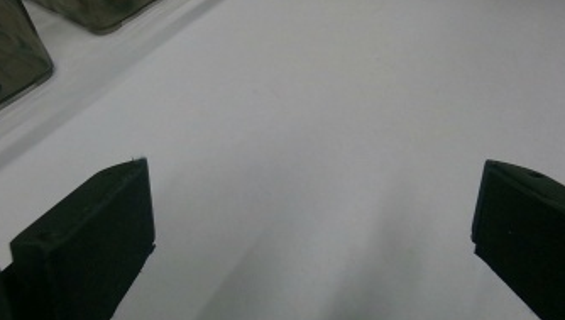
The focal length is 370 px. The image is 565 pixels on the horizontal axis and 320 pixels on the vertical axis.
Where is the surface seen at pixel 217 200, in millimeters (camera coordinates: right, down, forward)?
(-26, 16, 148)

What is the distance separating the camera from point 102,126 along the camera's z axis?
6.61 inches

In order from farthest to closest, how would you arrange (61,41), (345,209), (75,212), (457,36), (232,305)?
1. (457,36)
2. (61,41)
3. (345,209)
4. (232,305)
5. (75,212)

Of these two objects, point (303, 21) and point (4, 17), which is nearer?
point (4, 17)

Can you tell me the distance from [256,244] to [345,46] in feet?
0.430

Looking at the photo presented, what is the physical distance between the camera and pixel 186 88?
18.5cm

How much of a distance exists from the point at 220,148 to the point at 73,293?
105mm

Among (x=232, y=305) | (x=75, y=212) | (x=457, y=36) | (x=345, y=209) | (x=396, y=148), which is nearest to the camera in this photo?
(x=75, y=212)

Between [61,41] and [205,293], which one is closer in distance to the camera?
[205,293]

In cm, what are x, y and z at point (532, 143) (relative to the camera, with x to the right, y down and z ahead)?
(11.9, -0.8, 17.4)

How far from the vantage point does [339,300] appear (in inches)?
4.99

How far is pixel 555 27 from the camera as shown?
0.767 feet

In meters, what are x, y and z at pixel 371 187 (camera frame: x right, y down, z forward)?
(0.037, 0.011, 0.155)

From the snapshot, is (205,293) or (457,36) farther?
(457,36)

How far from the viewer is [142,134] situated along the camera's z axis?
0.166 meters

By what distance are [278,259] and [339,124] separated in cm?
7.3

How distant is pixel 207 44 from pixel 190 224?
4.39 inches

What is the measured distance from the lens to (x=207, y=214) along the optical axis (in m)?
0.144

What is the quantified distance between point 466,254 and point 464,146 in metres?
0.055

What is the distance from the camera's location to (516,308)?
0.420ft

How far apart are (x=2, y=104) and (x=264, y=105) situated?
0.124 metres

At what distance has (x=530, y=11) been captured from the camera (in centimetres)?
24.4

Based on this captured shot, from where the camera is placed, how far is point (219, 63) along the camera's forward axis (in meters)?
0.198
